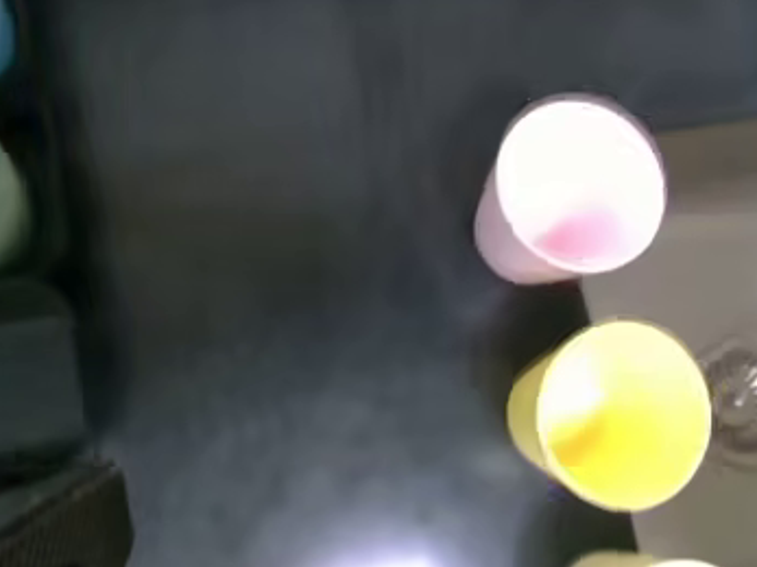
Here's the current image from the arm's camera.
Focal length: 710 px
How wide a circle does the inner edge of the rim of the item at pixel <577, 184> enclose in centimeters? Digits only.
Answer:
6.6
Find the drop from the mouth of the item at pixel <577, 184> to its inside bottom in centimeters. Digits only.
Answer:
8.4
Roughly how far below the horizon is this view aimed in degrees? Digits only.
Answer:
76
